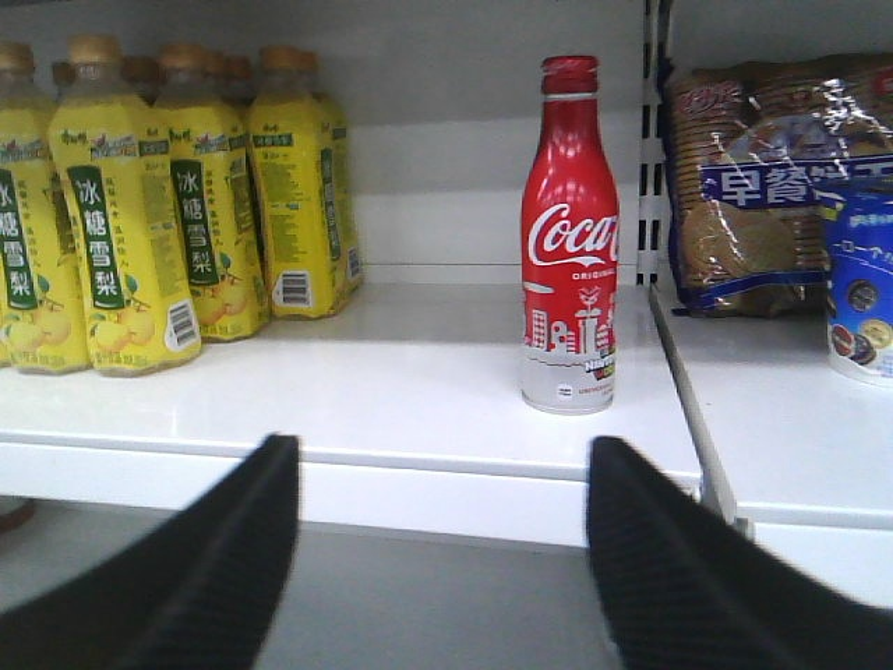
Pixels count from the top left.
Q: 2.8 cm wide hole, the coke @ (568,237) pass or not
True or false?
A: false
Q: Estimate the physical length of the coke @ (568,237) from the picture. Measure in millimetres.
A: 181 mm
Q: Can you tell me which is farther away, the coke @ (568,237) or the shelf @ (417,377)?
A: the shelf
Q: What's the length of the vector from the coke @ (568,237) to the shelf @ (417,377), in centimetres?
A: 13.3 cm
